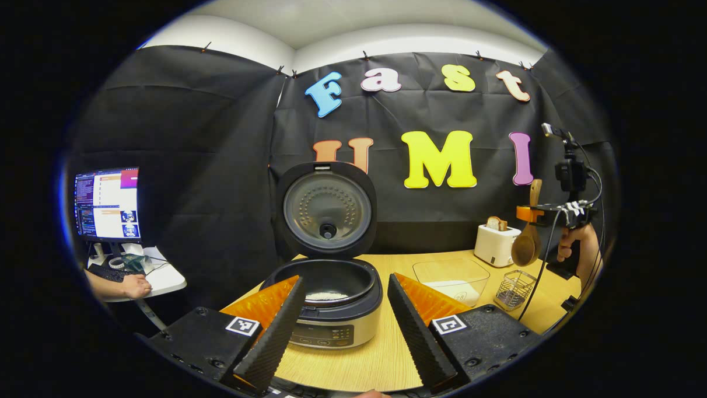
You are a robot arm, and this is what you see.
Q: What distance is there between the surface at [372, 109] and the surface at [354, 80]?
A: 265 mm
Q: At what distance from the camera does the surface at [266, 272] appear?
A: 892 mm
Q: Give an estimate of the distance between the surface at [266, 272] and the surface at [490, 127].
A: 1453 mm
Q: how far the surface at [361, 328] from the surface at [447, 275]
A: 446 mm
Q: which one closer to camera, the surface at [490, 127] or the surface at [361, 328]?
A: The surface at [361, 328]
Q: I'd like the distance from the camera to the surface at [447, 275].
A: 516 mm
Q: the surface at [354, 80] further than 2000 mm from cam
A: Nope
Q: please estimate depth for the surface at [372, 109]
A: 812 mm
